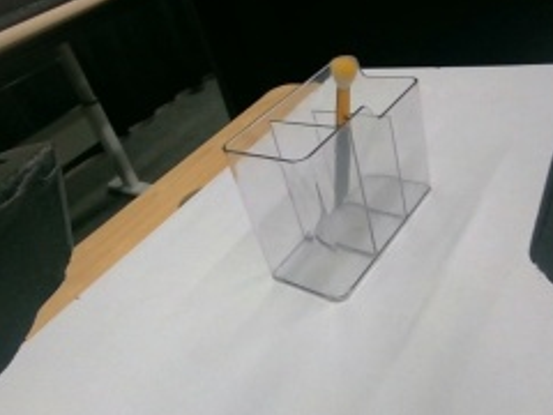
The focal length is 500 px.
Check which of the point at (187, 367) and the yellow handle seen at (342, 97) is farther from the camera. point at (187, 367)
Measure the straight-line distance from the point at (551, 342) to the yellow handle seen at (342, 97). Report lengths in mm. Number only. 159
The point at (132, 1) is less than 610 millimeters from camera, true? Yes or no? no
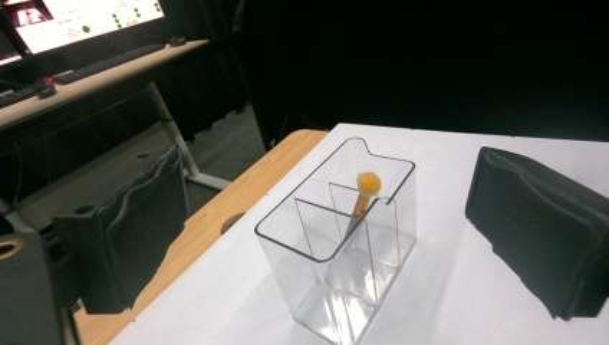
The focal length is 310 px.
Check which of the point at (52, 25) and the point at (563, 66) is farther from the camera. point at (52, 25)
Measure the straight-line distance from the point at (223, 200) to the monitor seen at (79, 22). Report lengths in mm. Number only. 1371
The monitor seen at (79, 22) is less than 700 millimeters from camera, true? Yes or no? no
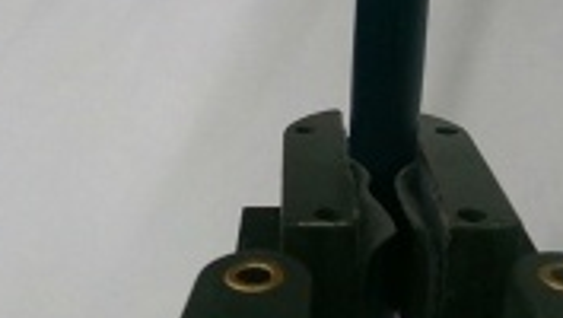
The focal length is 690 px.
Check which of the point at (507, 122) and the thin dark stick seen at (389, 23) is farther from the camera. point at (507, 122)
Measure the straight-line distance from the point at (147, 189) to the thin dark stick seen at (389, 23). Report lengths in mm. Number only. 132
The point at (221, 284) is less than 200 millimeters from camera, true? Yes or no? yes
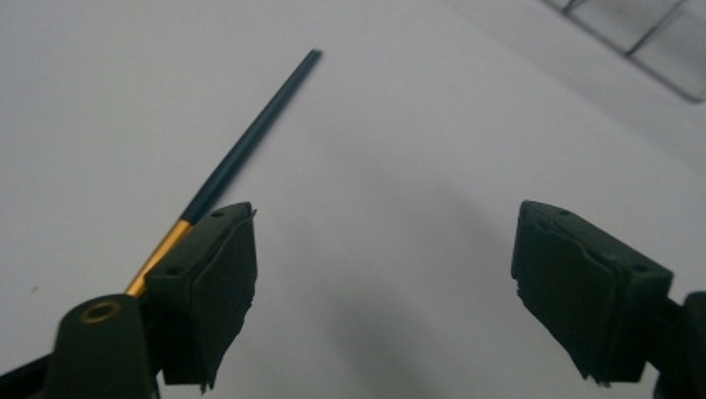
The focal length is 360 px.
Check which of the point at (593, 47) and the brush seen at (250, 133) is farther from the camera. point at (593, 47)
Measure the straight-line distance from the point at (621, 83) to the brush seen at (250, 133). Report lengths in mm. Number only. 193
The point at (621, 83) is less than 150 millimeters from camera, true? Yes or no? no
